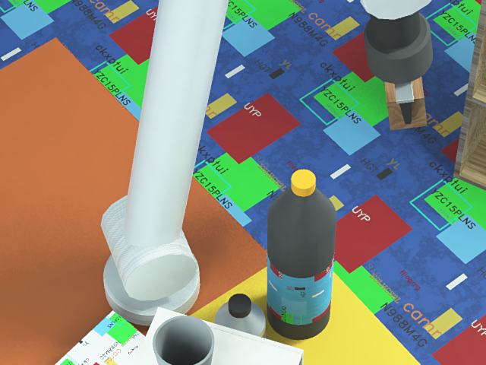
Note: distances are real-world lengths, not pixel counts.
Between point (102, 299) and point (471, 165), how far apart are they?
1431 millimetres

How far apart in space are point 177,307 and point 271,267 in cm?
17.3

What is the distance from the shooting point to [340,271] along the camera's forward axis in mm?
3358

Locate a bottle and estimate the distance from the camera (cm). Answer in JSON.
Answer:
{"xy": [300, 258], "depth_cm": 206.2}

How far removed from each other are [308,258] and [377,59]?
26.6 centimetres

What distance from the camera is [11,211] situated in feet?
7.725

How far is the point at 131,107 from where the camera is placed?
11.882 ft

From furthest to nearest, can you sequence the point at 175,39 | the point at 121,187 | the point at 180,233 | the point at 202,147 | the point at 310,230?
the point at 202,147
the point at 121,187
the point at 180,233
the point at 310,230
the point at 175,39

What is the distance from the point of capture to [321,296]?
2153mm

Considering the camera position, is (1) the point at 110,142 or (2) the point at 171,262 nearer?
(2) the point at 171,262

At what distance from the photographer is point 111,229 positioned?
217.9 centimetres

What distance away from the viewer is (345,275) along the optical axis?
11.000 feet

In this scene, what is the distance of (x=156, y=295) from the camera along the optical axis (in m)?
2.193

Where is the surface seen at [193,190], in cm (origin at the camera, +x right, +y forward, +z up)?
(-7.3, 237.5, -1.2)

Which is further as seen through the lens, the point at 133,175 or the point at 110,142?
the point at 110,142

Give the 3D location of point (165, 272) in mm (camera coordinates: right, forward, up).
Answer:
(-103, 2157, -120)

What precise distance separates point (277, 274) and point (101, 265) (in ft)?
1.011

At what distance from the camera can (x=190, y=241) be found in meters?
2.321
